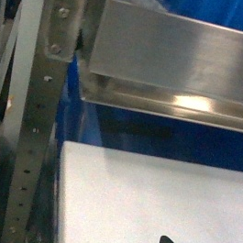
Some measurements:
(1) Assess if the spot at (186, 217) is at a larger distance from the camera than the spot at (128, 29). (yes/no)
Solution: Yes
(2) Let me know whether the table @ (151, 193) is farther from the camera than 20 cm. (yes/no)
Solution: Yes
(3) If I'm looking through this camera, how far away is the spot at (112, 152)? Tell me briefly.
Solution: Looks like 45.9 cm.
